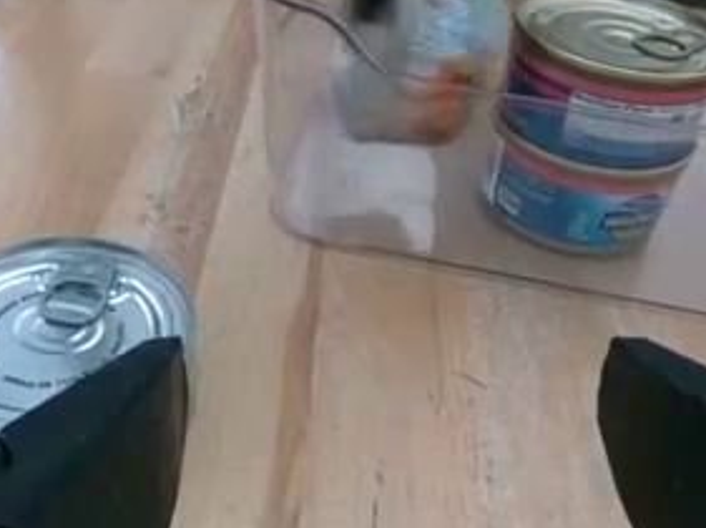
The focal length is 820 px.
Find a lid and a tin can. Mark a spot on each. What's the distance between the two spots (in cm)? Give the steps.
Lid: pixel (611, 31), depth ~ 33.0 cm
Tin can: pixel (403, 99), depth ~ 31.1 cm
Gap in the image plane ~ 9.2 cm
Depth gap = 33.0 - 31.1 = 1.9 cm
Distance = sqrt(gap in the image plane**2 + depth gap**2) = sqrt(9.2**2 + 1.9**2) = 9.4 cm
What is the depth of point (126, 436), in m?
0.081
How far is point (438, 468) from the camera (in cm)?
26.7
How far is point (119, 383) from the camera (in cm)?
8.8
